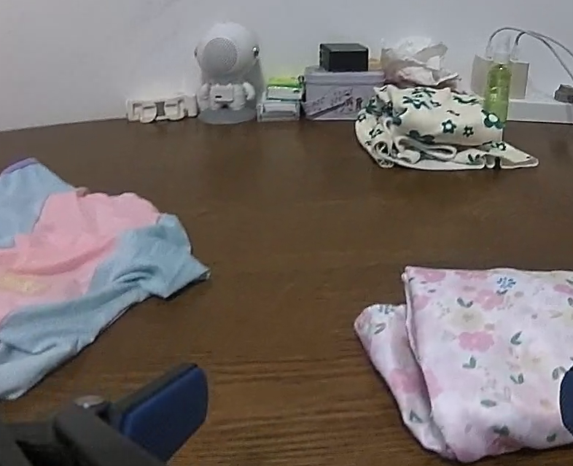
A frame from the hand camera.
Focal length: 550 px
**what is distance of the point at (98,2) to the camera
In inches, please.**
roughly 27.7 inches

**Determine whether the point at (25,194) or the point at (412,293) is closer to the camera.**
the point at (412,293)

**I'm trying to tell which is farther from the camera, the point at (103,222) or the point at (200,364).**
the point at (103,222)

**From where this photo was taken, how far away is the point at (382,386)? In inches, please.**
roughly 10.6 inches

